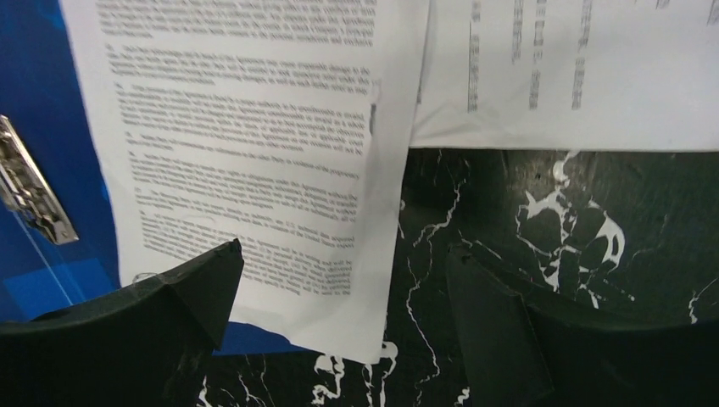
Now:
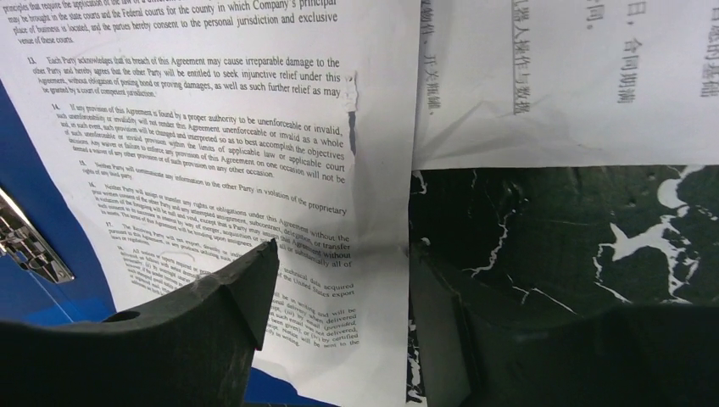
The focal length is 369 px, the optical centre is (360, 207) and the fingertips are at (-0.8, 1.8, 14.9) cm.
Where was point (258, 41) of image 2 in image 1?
[310, 51]
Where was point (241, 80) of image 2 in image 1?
[290, 77]
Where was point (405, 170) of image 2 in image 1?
[403, 147]
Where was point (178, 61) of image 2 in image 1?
[242, 59]
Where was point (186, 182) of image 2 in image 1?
[225, 154]
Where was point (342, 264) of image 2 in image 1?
[349, 219]
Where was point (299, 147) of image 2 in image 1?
[330, 127]
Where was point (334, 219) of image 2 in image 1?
[348, 182]
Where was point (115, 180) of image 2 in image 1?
[156, 150]
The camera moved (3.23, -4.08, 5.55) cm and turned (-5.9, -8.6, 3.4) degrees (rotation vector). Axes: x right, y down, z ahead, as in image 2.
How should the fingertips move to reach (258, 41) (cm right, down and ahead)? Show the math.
In image 1: (310, 51)
Lens distortion: small
With the camera's turn undone = (310, 51) rotated by (5.9, 8.6, -3.4) degrees = (354, 8)
Shift in x = 354 − 258 = 96 px
Pixels from centre = 354 − 360 = -6 px
Depth = (focal length × move right − pixels from centre × move ahead) ÷ shift = (369 × 3.23 − (-6) × 5.55) ÷ 96 = (1191.87 − (-33.3)) ÷ 96 = 1225.17 ÷ 96 = 12.8 cm
Right of the camera = (x − centre x) × depth ÷ focal length = (258 − 360) × 12.8 ÷ 369 = -3.5 cm
Down from the camera = (y − centre y) × depth ÷ focal length = (41 − 207) × 12.8 ÷ 369 = -5.8 cm
From the fingertips = (right, down, depth) − fingertips = (-3.5, -5.8, 12.8) − (-0.8, 1.8, 14.9) = (-2.7, -7.6, -2.1) cm
Between the fingers? no
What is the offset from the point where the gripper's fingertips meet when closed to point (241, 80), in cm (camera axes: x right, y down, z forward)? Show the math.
In image 1: (290, 77)
Lens distortion: small
With the camera's turn undone = (290, 77) rotated by (5.9, 8.6, -3.4) degrees = (336, 38)
Shift in x = 336 − 241 = 95 px
Pixels from centre = 336 − 360 = -24 px
Depth = (focal length × move right − pixels from centre × move ahead) ÷ shift = (369 × 3.23 − (-24) × 5.55) ÷ 95 = (1191.87 − (-133.2)) ÷ 95 = 1325.07 ÷ 95 = 13.9 cm
Right of the camera = (x − centre x) × depth ÷ focal length = (241 − 360) × 13.9 ÷ 369 = -4.5 cm
Down from the camera = (y − centre y) × depth ÷ focal length = (80 − 207) × 13.9 ÷ 369 = -4.8 cm
From the fingertips = (right, down, depth) − fingertips = (-4.5, -4.8, 13.9) − (-0.8, 1.8, 14.9) = (-3.7, -6.6, -1.0) cm
Between the fingers? no
